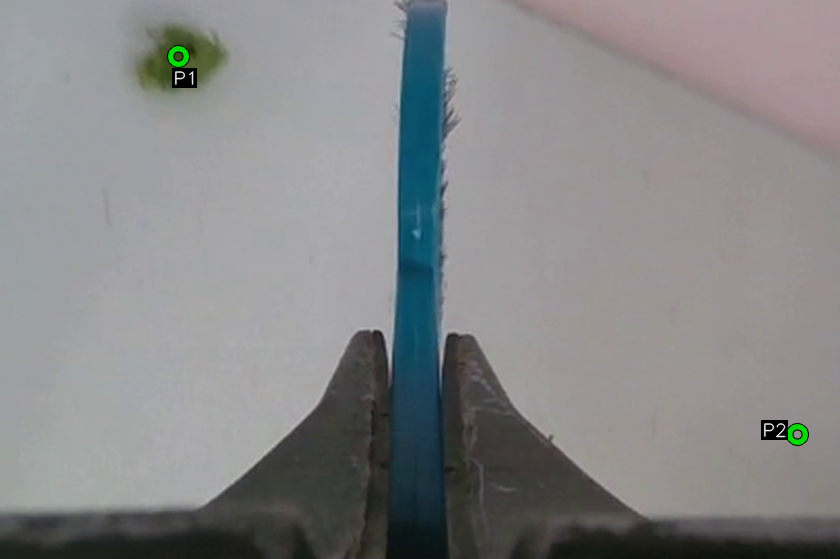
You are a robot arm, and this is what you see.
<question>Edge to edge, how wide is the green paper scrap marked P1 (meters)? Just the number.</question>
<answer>0.045</answer>
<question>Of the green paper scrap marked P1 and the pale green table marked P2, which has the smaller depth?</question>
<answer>green paper scrap</answer>
